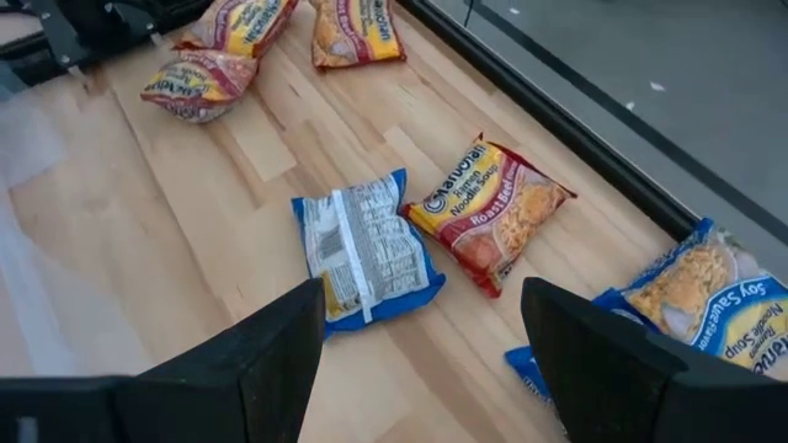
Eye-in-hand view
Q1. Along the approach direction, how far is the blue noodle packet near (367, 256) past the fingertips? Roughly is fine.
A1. 21 cm.

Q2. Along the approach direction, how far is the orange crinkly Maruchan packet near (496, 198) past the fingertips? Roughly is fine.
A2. 26 cm.

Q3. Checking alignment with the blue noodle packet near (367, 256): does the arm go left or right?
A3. Left.

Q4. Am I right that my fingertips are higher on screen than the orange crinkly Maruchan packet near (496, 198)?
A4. No.

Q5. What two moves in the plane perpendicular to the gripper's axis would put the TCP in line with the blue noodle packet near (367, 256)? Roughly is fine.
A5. 3 cm left; 9 cm down.

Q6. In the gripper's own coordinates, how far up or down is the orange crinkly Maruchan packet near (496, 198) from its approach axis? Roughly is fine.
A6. 5 cm down.

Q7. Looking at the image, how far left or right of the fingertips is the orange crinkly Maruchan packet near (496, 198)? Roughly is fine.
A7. 9 cm right.

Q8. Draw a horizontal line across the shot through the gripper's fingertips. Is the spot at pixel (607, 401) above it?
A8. No.

